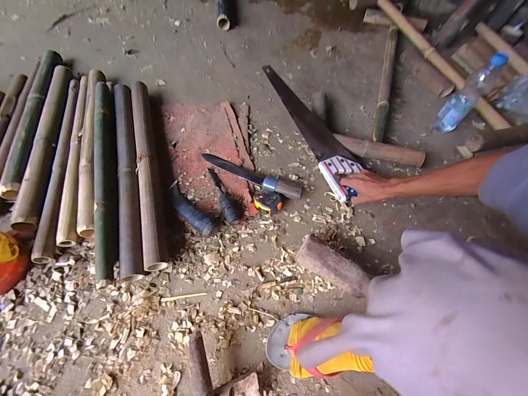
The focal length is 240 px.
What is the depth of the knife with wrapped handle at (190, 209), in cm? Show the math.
Edges: (169, 188), (214, 233)
Actual size ≈ 16.5 cm
Apparent size = √((214 − 169)² + (233 − 188)²) = 64 px
Distance = focal length × actual size ÷ apparent size = 240 × 16.5 ÷ 64 = 61.9 cm
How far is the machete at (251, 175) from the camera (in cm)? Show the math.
Edges: (204, 159), (302, 192)
Actual size ≈ 29.9 cm
Apparent size = √((302 − 204)² + (192 − 159)²) = 103 px
Distance = focal length × actual size ÷ apparent size = 240 × 29.9 ÷ 103 = 69.7 cm
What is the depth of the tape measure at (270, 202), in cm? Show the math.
Edges: (252, 200), (283, 200)
Actual size ≈ 8.3 cm
Apparent size = 283 − 252 = 31 px
Distance = focal length × actual size ÷ apparent size = 240 × 8.3 ÷ 31 = 64.3 cm
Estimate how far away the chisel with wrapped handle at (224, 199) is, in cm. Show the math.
Edges: (212, 169), (233, 225)
Actual size ≈ 16.3 cm
Apparent size = √((233 − 212)² + (225 − 169)²) = 60 px
Distance = focal length × actual size ÷ apparent size = 240 × 16.3 ÷ 60 = 65.2 cm
